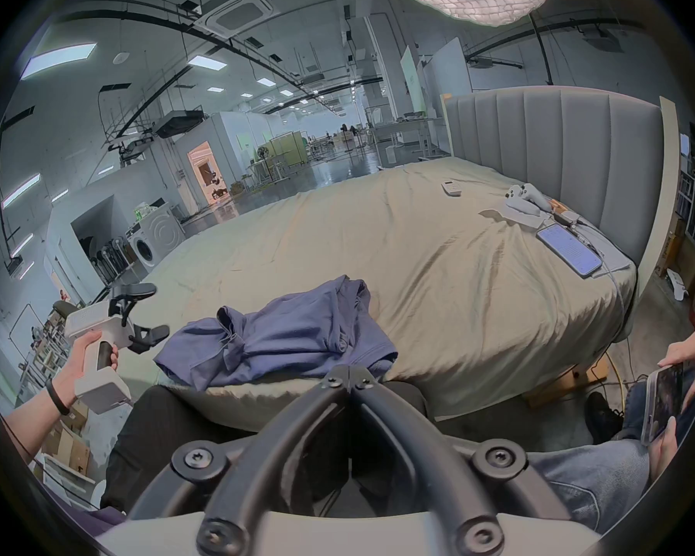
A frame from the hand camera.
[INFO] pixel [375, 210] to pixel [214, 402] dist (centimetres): 64.9
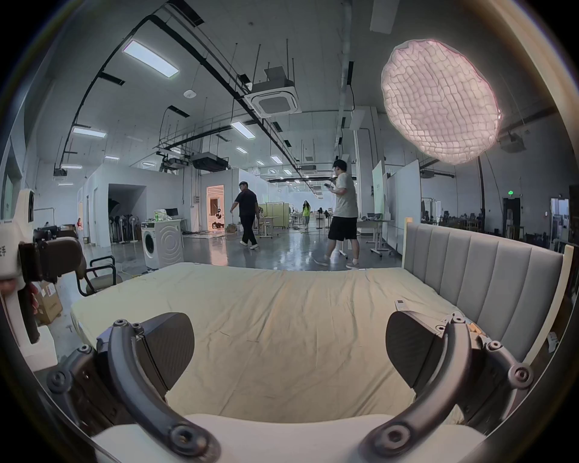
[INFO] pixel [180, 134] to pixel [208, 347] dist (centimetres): 833.2
